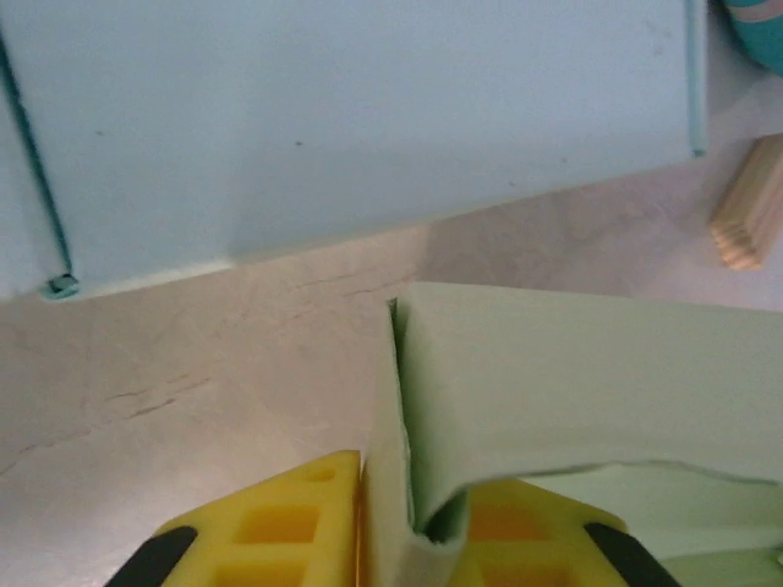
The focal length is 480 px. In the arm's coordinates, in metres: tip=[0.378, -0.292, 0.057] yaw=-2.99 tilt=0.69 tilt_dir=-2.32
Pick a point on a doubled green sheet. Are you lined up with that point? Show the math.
Doubled green sheet: pixel (587, 380)
Spot straight below the gripper: (314, 429)
Offset right in the picture ~ 0.002 m
Offset up in the picture ~ 0.027 m
Picture right, in the arm's axes = (cos(yaw), sin(yaw)) = (cos(-2.99), sin(-2.99)) = (-0.989, -0.151)
Picture up, in the arm's axes = (-sin(yaw), cos(yaw)) = (0.151, -0.989)
Move = offset right * picture right + offset up * picture up = 0.002 * (-0.989, -0.151) + 0.027 * (0.151, -0.989) = (0.002, -0.027) m
New position = tip + move = (0.378, -0.292) + (0.002, -0.027) = (0.380, -0.319) m
Length of the move = sqrt(0.002**2 + (-0.027)**2) = 0.027 m
Lined up (within 0.02 m)? 0.027 >= 0.02, so no
